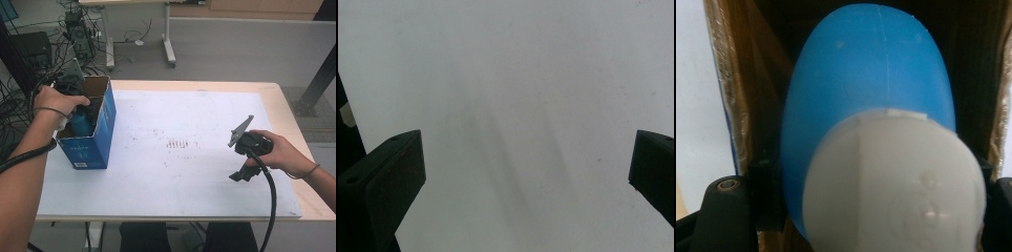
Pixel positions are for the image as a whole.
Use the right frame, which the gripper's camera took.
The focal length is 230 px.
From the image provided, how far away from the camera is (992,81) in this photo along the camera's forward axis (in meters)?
0.083

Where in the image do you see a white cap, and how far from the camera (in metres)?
[891,184], 0.055 metres

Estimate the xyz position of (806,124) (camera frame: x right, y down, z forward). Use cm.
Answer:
(-1.2, 0.0, 7.1)

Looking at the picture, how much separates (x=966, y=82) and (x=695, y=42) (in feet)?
0.823

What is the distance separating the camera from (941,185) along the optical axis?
5.7 cm

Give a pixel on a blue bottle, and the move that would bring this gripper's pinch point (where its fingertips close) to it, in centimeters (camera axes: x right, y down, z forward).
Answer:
(865, 79), offset (0.1, -2.2, -4.5)

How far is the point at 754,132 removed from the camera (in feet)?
0.236

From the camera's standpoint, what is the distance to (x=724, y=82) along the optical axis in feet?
0.231

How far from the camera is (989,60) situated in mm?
85

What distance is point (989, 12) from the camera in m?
0.084

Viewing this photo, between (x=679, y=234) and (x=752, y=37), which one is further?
(x=752, y=37)

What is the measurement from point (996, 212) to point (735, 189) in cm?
7.8

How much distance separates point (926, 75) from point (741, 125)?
6.2cm

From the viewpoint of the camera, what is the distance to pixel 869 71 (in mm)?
69

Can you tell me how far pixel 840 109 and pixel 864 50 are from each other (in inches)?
0.80

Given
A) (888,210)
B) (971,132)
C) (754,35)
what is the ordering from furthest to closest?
(754,35)
(971,132)
(888,210)

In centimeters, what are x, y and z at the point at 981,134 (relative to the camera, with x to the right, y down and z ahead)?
(4.5, 0.3, 7.7)

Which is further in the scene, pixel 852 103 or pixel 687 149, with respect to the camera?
pixel 687 149

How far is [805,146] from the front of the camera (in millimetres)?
71
